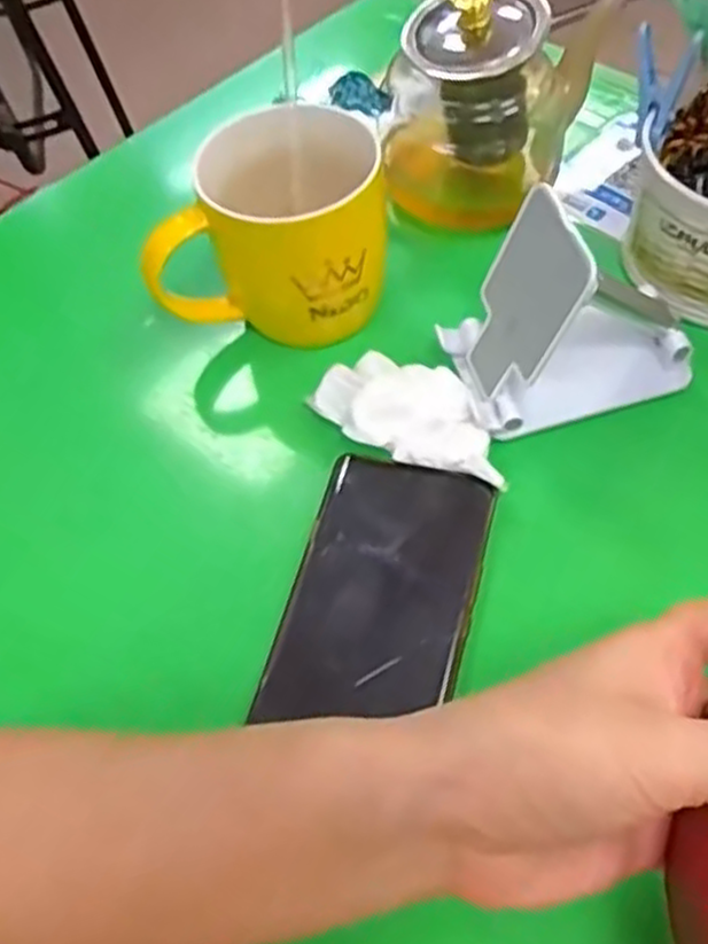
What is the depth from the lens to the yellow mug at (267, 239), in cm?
42.4
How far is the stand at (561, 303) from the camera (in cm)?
38.9
